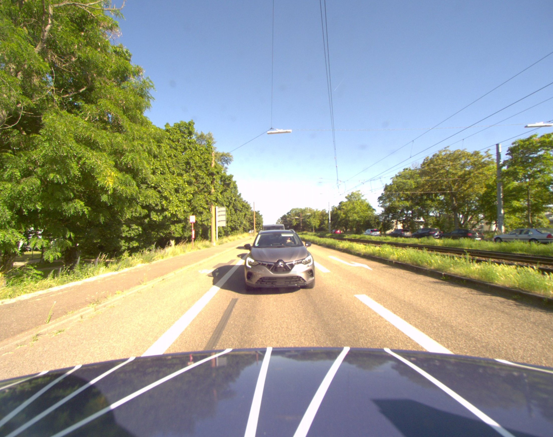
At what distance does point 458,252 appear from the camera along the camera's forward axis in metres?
14.8

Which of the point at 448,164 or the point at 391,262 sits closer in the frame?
the point at 391,262

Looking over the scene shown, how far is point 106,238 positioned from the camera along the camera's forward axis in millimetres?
11982

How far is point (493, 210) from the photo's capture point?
3145 cm

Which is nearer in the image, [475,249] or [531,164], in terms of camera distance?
[475,249]

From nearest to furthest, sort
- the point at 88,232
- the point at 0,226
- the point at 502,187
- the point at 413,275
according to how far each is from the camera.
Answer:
the point at 0,226
the point at 413,275
the point at 88,232
the point at 502,187

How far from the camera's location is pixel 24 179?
630cm

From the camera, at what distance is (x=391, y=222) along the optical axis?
62533 millimetres

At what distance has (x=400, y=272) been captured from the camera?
8435mm

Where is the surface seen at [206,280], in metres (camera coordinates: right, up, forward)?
(-2.51, -2.23, 8.00)

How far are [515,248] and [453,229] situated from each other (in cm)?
2689

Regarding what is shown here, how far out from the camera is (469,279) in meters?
6.06

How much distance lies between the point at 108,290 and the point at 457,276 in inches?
397

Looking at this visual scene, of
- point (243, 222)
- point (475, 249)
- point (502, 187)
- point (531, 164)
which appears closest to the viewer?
point (475, 249)

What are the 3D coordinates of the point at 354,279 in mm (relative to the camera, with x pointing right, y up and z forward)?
(2520, -2002, 7411)

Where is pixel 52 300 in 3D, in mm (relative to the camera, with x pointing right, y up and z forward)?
(-5790, -2117, 5592)

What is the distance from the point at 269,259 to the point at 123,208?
564 centimetres

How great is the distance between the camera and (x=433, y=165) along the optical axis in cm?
3641

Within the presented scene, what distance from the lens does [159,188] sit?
11413 millimetres

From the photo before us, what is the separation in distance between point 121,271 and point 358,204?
66546 millimetres

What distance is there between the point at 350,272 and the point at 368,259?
342 centimetres

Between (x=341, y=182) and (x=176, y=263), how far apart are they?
21200mm

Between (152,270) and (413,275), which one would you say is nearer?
(413,275)
